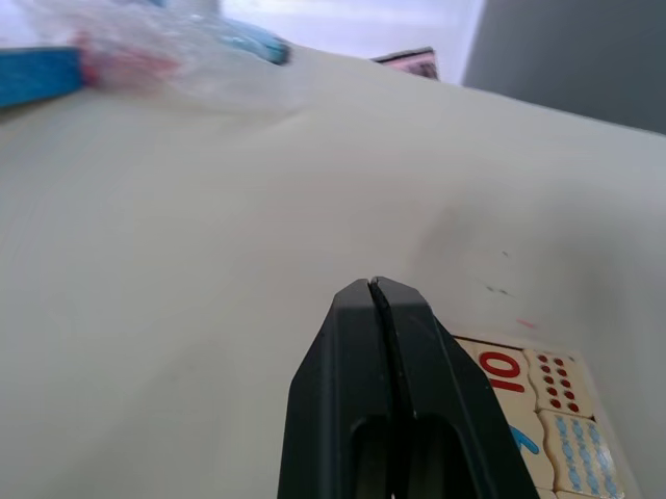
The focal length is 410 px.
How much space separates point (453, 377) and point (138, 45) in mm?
444

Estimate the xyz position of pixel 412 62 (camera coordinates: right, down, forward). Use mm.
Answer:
(140, -325, 712)

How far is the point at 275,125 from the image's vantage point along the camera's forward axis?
38.2 cm

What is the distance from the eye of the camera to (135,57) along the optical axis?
0.388 metres

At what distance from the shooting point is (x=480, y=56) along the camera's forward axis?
866 millimetres

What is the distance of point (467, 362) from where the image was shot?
0.223 feet

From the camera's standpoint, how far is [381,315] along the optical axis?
7.7 centimetres

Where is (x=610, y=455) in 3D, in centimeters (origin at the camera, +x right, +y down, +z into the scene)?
(11.8, 8.8, 17.0)

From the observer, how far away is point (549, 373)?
0.650 ft

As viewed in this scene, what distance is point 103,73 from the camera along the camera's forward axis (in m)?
0.400

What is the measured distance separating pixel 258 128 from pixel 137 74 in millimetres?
139

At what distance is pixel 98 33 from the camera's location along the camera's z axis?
0.384 meters

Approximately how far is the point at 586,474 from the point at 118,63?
470 mm

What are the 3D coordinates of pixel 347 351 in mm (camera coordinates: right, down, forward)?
(2, 16, 65)

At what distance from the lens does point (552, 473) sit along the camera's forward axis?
0.161m

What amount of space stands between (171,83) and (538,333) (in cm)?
38.7

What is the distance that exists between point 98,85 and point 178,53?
8.7 cm
